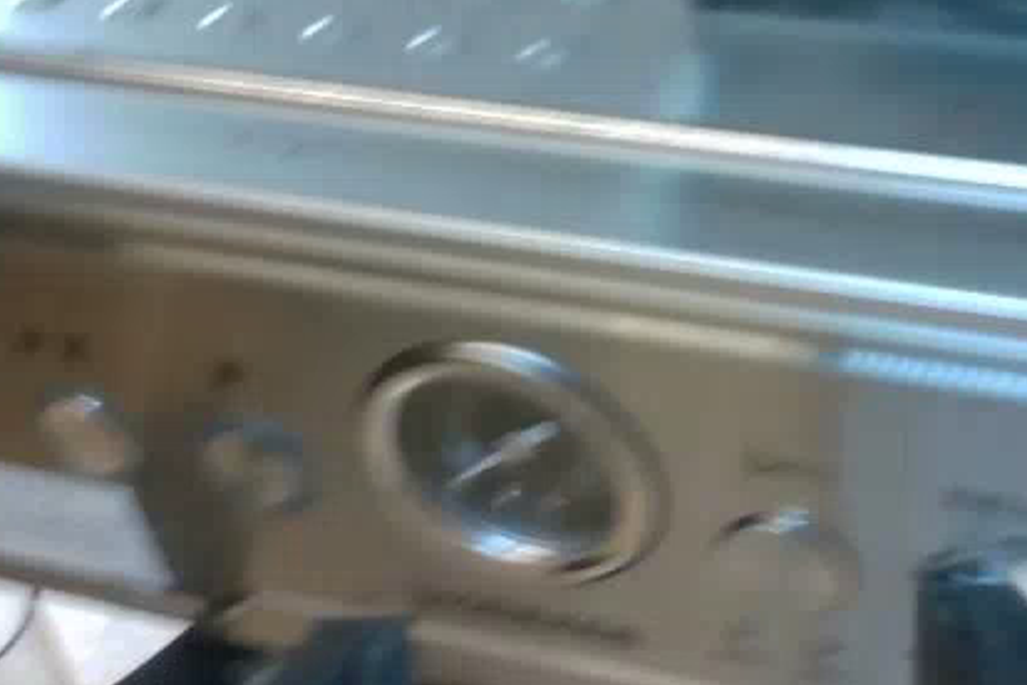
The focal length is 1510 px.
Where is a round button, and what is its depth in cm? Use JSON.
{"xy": [88, 433], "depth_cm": 24.6}
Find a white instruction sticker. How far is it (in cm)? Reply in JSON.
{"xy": [16, 517], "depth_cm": 26.9}
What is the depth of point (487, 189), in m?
0.200
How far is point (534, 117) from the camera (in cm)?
20.8
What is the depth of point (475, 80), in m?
0.219
